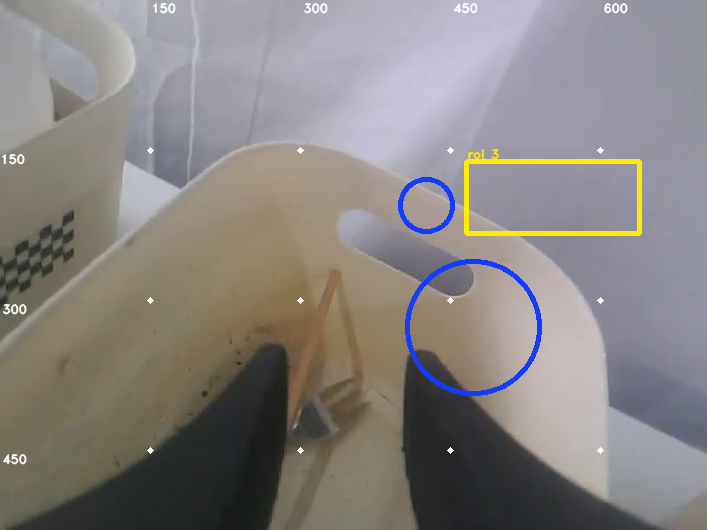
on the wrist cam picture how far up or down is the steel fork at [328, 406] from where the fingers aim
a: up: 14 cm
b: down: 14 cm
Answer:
b
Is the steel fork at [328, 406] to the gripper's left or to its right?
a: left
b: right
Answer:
a
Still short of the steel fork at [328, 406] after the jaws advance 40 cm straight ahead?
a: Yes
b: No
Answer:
b
